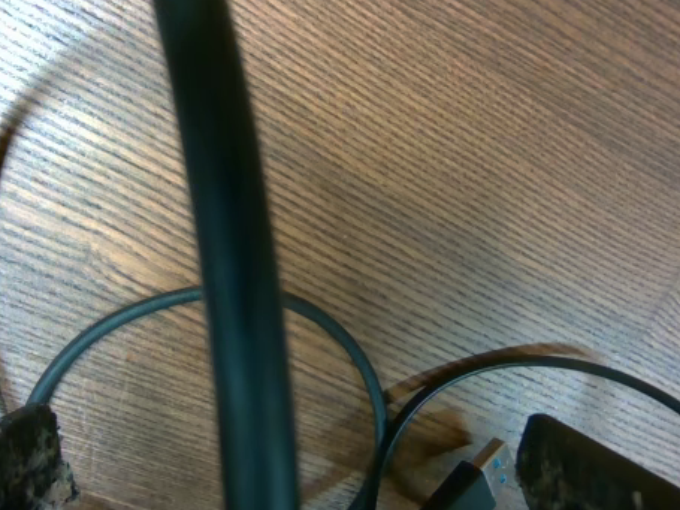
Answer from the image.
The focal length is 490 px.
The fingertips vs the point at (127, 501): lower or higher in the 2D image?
higher
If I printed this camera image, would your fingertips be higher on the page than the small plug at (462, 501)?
yes
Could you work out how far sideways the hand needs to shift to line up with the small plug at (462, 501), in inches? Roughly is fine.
right: 2 inches
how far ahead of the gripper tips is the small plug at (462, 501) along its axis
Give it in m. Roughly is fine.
about 0.03 metres
